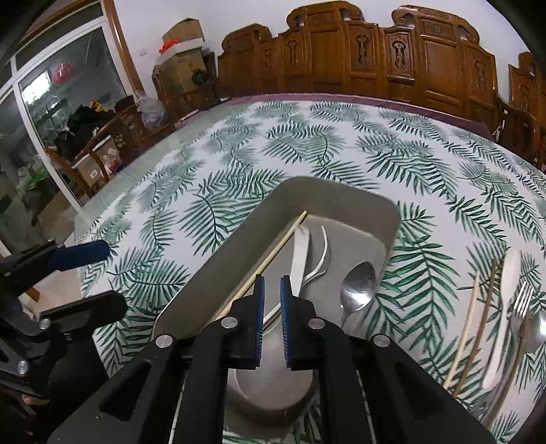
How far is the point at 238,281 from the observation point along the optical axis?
20.2 cm

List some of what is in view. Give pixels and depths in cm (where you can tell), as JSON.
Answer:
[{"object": "glass door", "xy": [51, 120]}, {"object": "grey metal tray", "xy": [212, 260], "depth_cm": 16.6}, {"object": "metal fork", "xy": [522, 304]}, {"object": "white plastic fork", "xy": [300, 260], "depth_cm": 20.1}, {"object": "wooden chopstick", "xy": [273, 253], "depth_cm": 21.6}, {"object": "white spoon", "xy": [505, 307]}]

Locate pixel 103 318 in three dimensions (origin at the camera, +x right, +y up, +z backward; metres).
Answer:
(-0.087, -0.046, -0.076)

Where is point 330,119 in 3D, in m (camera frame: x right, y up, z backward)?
(0.145, 0.276, -0.455)

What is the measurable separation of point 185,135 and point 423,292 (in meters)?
0.79

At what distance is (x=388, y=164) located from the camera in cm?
28.7

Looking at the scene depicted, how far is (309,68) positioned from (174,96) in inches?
45.15

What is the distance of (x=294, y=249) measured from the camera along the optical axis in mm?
212

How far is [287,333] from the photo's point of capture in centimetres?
7.7

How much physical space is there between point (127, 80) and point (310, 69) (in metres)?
1.79

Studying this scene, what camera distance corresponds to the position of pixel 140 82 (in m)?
1.40

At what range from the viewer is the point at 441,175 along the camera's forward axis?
0.24 meters

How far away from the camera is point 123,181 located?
534mm

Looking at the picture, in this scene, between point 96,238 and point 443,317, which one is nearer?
point 443,317

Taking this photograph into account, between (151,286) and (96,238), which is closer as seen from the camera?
(151,286)

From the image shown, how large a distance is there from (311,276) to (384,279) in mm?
70

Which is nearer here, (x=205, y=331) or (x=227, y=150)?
(x=205, y=331)

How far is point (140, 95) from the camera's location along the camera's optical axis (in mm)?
1467
